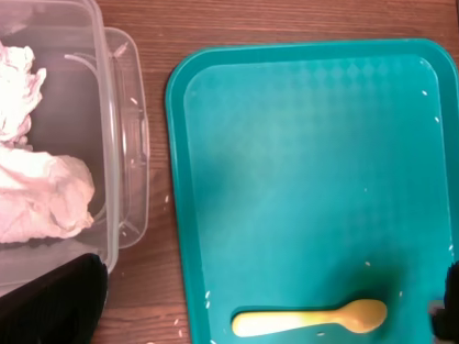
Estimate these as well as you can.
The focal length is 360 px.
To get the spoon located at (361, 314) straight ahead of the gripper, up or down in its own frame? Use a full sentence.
In the gripper's own frame, pointing straight at the spoon located at (361, 314) requires the gripper to move down.

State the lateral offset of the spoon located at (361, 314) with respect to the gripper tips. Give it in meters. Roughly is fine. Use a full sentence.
The side offset from the fingertips to the spoon works out to 0.09 m to the right.

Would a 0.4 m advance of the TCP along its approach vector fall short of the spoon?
No.

